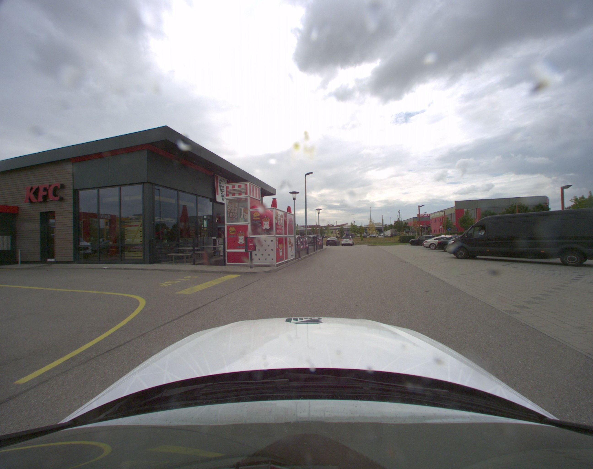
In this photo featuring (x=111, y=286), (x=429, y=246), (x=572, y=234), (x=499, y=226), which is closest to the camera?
(x=111, y=286)

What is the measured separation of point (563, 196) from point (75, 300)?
112 ft

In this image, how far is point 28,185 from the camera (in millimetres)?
13140

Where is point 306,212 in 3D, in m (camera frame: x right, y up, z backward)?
(0.43, 1.51, -16.40)

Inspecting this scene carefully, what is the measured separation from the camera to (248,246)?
9.00 meters

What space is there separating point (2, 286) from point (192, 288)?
21.5 feet

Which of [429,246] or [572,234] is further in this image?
[429,246]

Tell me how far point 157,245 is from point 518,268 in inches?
660

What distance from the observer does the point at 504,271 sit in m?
8.91

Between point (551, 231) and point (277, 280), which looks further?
point (551, 231)

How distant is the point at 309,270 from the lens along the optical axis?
30.5 ft

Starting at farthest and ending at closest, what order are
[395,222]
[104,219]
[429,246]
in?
[395,222] > [429,246] > [104,219]

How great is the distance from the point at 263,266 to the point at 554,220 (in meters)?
14.0

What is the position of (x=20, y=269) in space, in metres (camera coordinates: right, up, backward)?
(-14.61, -1.88, -11.55)

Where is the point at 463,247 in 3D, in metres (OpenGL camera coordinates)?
(10.25, -0.87, -13.95)

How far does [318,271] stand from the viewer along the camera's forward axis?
898 centimetres

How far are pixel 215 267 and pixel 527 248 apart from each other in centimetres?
1546

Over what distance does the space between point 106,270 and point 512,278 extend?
53.0 feet

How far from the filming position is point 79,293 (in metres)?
6.06

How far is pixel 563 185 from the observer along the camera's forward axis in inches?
814

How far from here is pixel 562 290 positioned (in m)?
5.93

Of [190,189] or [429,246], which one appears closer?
[190,189]

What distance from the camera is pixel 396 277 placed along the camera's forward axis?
782 cm
